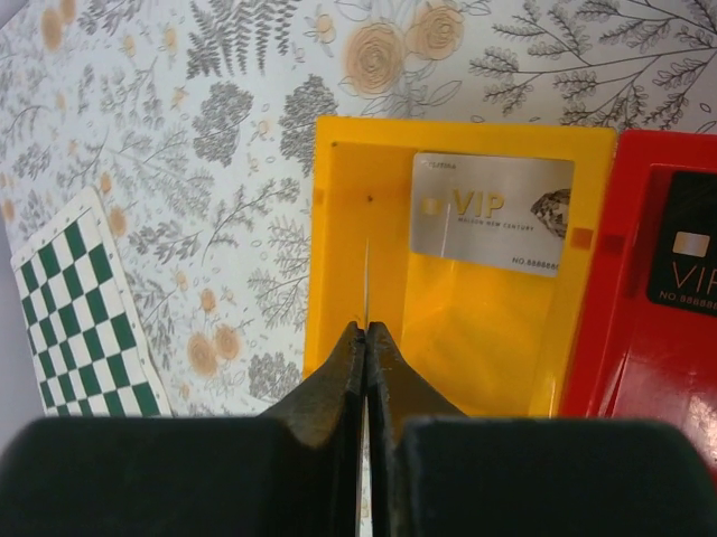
<question>camera to pixel (173, 114) distance pls</question>
<answer>0.392 m</answer>
<question>Let me know the depth of the thin pale card located at (365, 281).</question>
<answer>0.249 m</answer>
<question>Please estimate how far the thin pale card located at (365, 281) lies from the silver credit card located at (492, 213).</question>
<answer>0.071 m</answer>
<question>Along the viewing direction, how far away is the red plastic bin located at (697, 382)?</question>
<answer>0.204 m</answer>
<question>So how far away from us is the yellow plastic bin located at (474, 323) in this picture?</question>
<answer>0.264 m</answer>
